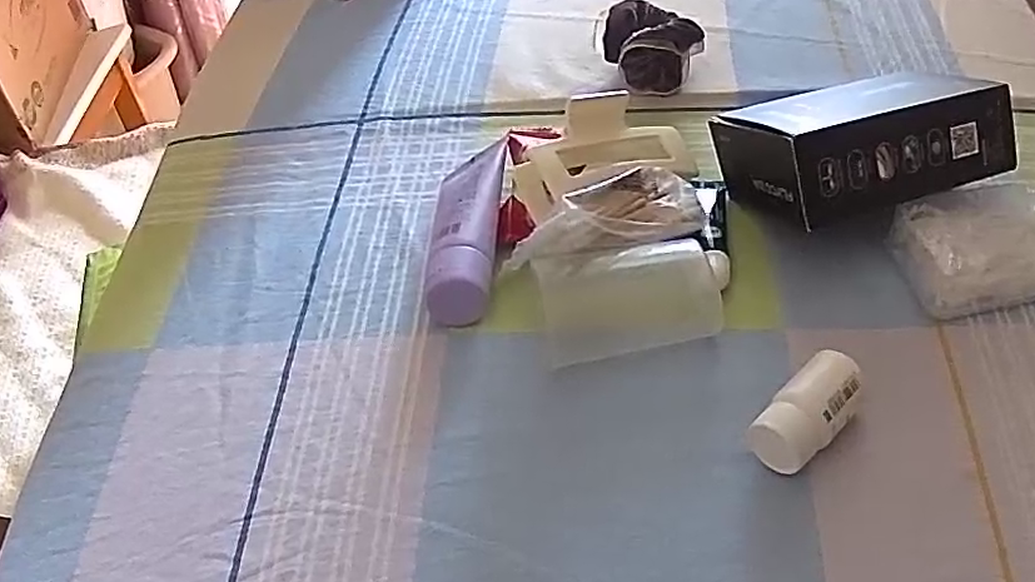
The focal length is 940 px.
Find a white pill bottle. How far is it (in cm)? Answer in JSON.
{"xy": [825, 392], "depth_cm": 33.8}
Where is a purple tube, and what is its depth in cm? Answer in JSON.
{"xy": [471, 194], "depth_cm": 41.9}
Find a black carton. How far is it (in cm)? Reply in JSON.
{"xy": [832, 154], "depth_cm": 37.6}
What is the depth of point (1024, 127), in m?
0.48
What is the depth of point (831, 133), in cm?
37.3
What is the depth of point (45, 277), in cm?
84.4
